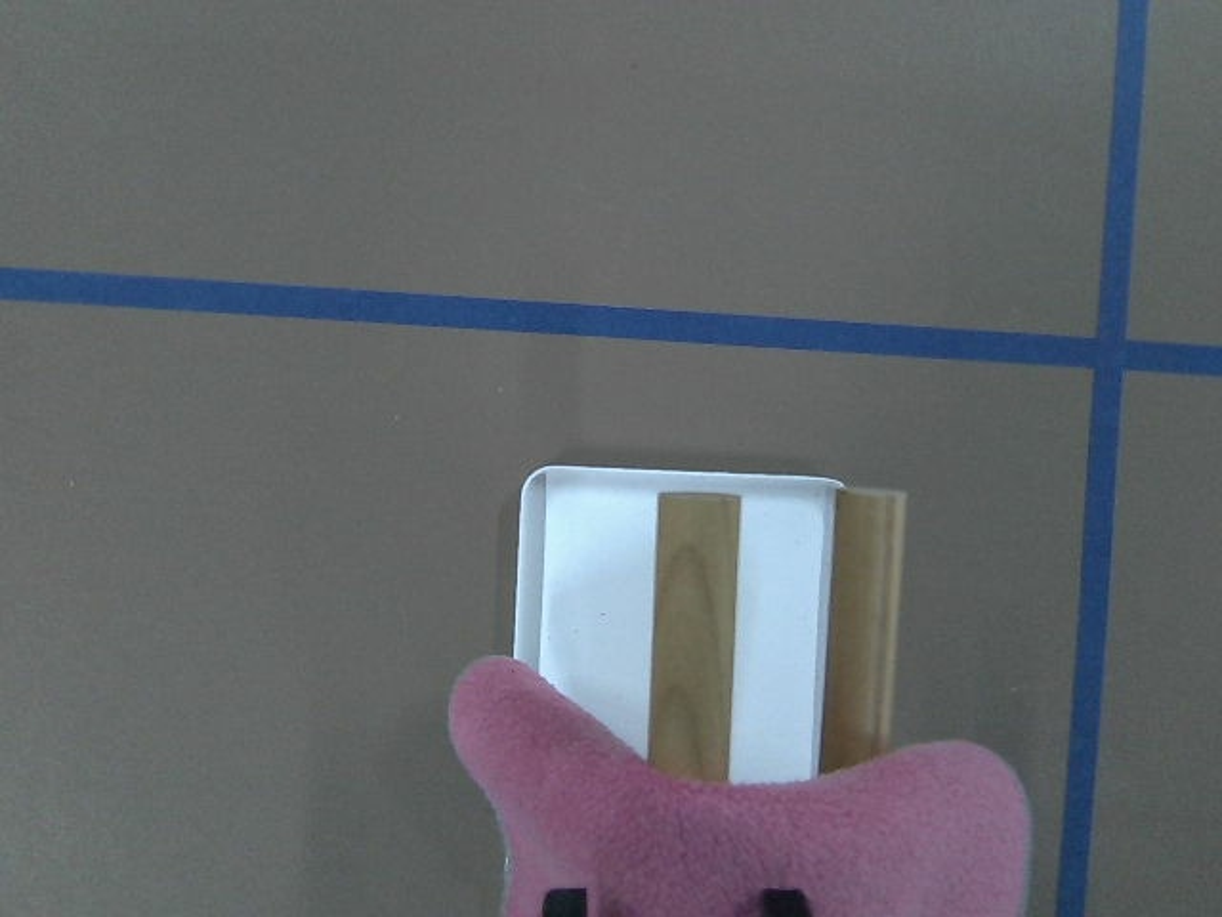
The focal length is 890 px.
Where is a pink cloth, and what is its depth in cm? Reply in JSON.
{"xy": [919, 831], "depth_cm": 16.4}
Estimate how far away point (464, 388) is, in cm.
28.4
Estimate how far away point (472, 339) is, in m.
0.284
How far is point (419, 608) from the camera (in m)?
0.285
